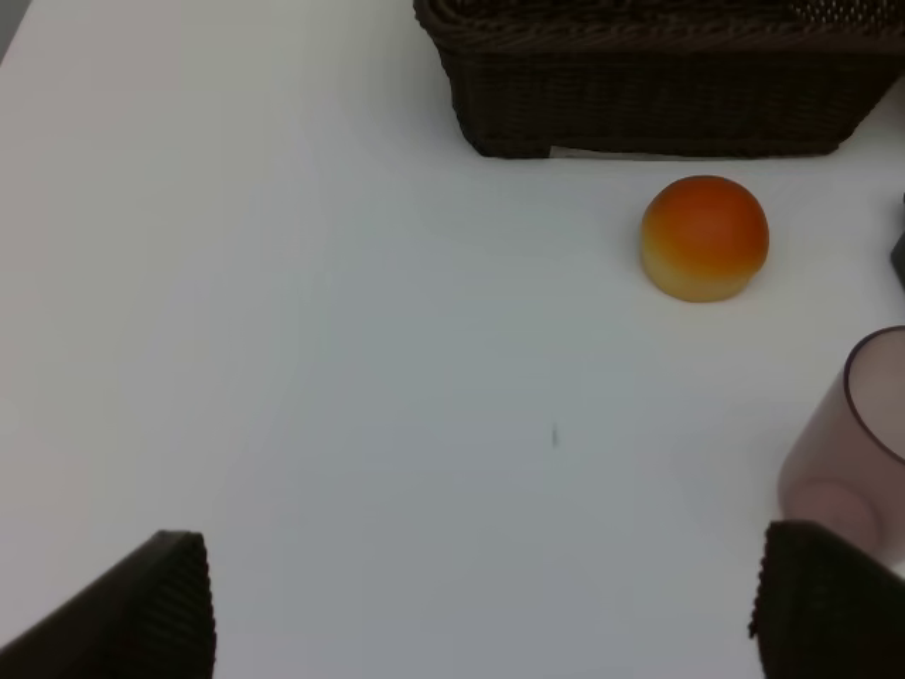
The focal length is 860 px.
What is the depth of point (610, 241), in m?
0.490
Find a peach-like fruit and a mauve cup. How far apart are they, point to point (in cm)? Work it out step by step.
Peach-like fruit: at (704, 236), depth: about 44.0 cm
Mauve cup: at (856, 439), depth: about 30.8 cm
Gap in the image plane: about 9.0 cm
Depth gap = 44.0 - 30.8 = 13.2 cm
Straight-line distance = sqrt(gap in the image plane^2 + depth gap^2) = sqrt(9.0^2 + 13.2^2) = 16.0 cm
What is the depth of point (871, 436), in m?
0.298
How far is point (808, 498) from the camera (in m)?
0.359
